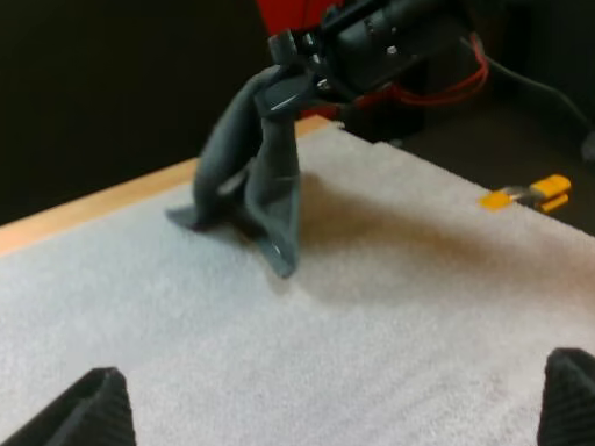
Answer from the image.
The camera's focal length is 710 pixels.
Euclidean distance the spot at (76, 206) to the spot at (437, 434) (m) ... 0.518
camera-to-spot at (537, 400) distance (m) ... 0.571
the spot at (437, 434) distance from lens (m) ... 0.545
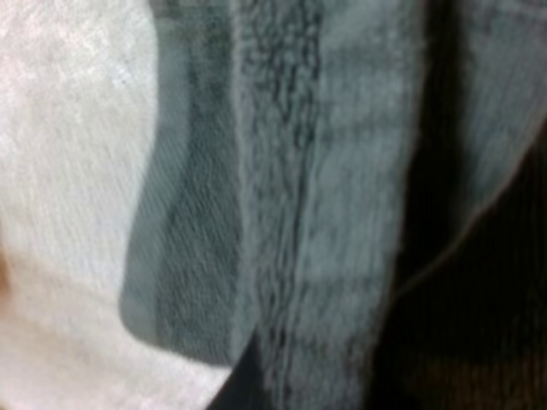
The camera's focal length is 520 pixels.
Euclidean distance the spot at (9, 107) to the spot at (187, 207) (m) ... 0.186
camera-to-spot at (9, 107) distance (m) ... 0.288
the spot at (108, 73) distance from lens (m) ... 0.230
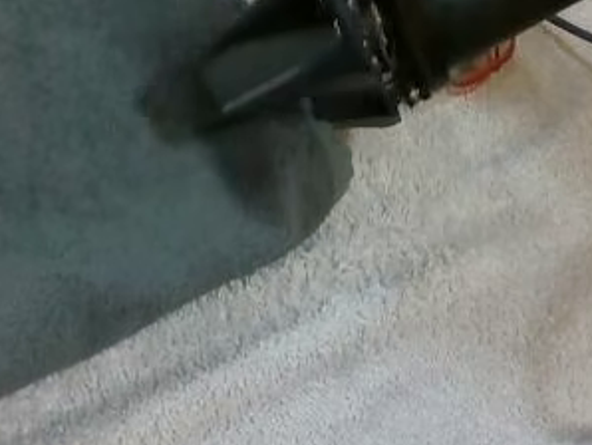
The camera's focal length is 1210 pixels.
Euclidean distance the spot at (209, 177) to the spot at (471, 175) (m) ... 0.145
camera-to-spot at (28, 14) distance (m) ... 0.464
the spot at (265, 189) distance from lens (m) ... 0.482
